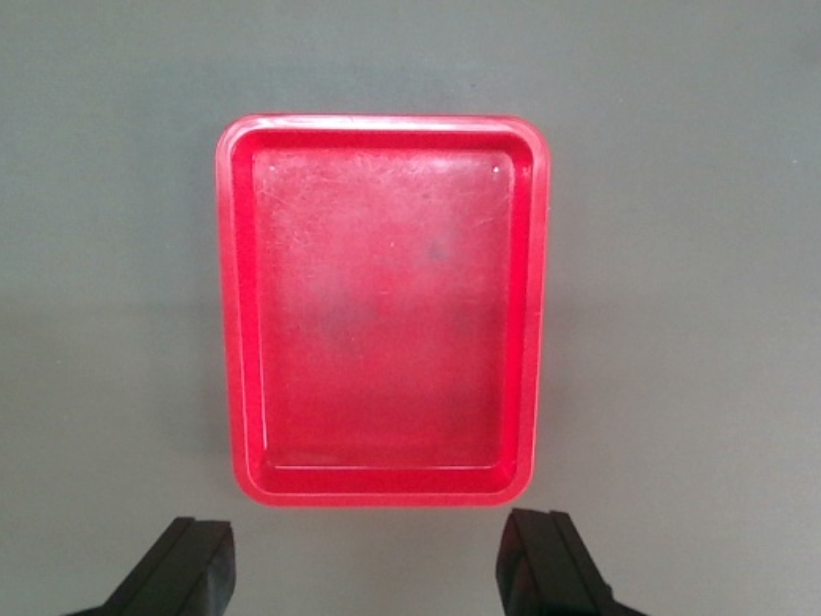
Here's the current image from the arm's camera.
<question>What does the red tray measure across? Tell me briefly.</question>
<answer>About 262 millimeters.</answer>
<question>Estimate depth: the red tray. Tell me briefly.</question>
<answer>About 533 millimeters.</answer>
